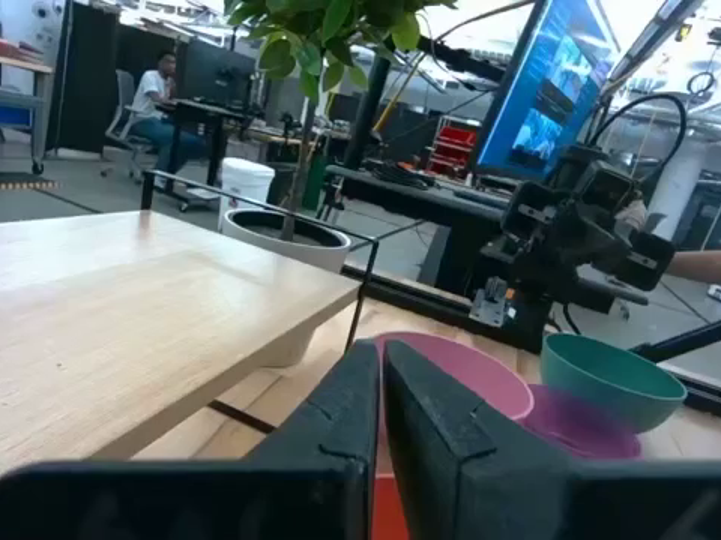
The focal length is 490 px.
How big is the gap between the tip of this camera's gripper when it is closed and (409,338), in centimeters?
37.9

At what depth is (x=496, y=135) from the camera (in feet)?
3.348

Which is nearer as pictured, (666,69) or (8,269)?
(8,269)

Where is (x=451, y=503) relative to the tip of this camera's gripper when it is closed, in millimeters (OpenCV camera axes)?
(7, 9, -48)

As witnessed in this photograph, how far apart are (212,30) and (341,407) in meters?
5.260

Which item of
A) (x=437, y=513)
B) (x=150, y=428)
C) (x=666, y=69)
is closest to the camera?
(x=437, y=513)

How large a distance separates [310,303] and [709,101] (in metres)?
5.475

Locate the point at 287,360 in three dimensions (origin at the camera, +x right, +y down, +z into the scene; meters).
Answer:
(-0.076, 0.095, 0.503)

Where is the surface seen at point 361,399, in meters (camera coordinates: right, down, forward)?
(0.000, 0.020, 0.075)

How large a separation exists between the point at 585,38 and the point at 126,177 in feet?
16.304

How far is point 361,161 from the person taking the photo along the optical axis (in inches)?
52.61

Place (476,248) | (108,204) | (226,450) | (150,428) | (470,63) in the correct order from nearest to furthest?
(150,428), (226,450), (476,248), (470,63), (108,204)

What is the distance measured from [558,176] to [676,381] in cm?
27.4

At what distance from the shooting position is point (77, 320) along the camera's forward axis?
0.642ft

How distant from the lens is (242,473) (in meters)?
0.034

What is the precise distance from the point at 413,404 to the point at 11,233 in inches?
11.53

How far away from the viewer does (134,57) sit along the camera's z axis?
4906mm

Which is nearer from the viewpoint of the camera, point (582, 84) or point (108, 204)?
point (582, 84)

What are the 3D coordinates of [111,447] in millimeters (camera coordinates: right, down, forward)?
(-73, 52, 138)

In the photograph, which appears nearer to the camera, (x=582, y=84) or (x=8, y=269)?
(x=8, y=269)

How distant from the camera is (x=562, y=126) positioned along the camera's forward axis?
1380 millimetres

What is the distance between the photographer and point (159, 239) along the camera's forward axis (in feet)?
1.090

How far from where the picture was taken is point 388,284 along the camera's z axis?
84.7 centimetres

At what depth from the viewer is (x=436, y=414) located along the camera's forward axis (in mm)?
70

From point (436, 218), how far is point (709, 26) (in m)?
4.697

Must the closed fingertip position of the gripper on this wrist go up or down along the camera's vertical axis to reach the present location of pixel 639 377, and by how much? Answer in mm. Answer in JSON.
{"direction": "down", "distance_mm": 107}

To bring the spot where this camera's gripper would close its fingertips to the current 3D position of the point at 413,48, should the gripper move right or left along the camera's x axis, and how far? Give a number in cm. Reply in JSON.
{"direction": "right", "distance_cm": 4.0}
